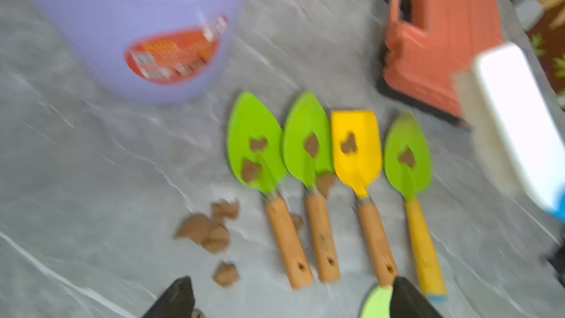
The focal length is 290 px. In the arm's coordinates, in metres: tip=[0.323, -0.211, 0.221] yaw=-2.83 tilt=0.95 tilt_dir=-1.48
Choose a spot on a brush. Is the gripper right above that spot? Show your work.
Brush: pixel (519, 147)
Spot straight below the gripper: (226, 286)
Offset right in the picture: about 0.134 m
Offset up in the picture: about 0.067 m
Picture right, in the arm's axes = (cos(yaw), sin(yaw)) = (cos(-2.83), sin(-2.83)) = (-0.952, -0.307)
Picture up, in the arm's axes = (-sin(yaw), cos(yaw)) = (0.307, -0.952)
Move = offset right * picture right + offset up * picture up = 0.134 * (-0.952, -0.307) + 0.067 * (0.307, -0.952) = (-0.107, -0.105) m
New position = tip + move = (0.323, -0.211) + (-0.107, -0.105) = (0.216, -0.316) m
Length of the move = sqrt((-0.107)^2 + (-0.105)^2) = 0.150 m
Lined up (within 0.02 m)? 0.150 >= 0.02, so no
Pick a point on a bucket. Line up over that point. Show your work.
Bucket: pixel (148, 32)
Spot straight below the gripper: (226, 286)
Offset right in the picture: about -0.080 m
Offset up in the picture: about 0.148 m
Picture right, in the arm's axes = (cos(yaw), sin(yaw)) = (cos(-2.83), sin(-2.83)) = (-0.952, -0.307)
Picture up, in the arm's axes = (-sin(yaw), cos(yaw)) = (0.307, -0.952)
Move = offset right * picture right + offset up * picture up = -0.080 * (-0.952, -0.307) + 0.148 * (0.307, -0.952) = (0.122, -0.116) m
New position = tip + move = (0.323, -0.211) + (0.122, -0.116) = (0.445, -0.327) m
Length of the move = sqrt(0.122^2 + (-0.116)^2) = 0.168 m
Already lined up (within 0.02 m)? 0.168 >= 0.02, so no
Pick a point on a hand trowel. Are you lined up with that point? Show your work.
Hand trowel: pixel (306, 133)
Spot straight below the gripper: (226, 286)
Offset right in the picture: about 0.082 m
Offset up in the picture: about 0.157 m
Picture right, in the arm's axes = (cos(yaw), sin(yaw)) = (cos(-2.83), sin(-2.83)) = (-0.952, -0.307)
Picture up, in the arm's axes = (-sin(yaw), cos(yaw)) = (0.307, -0.952)
Move = offset right * picture right + offset up * picture up = 0.082 * (-0.952, -0.307) + 0.157 * (0.307, -0.952) = (-0.030, -0.175) m
New position = tip + move = (0.323, -0.211) + (-0.030, -0.175) = (0.293, -0.386) m
Length of the move = sqrt((-0.030)^2 + (-0.175)^2) = 0.178 m
Lined up (within 0.02 m)? 0.178 >= 0.02, so no
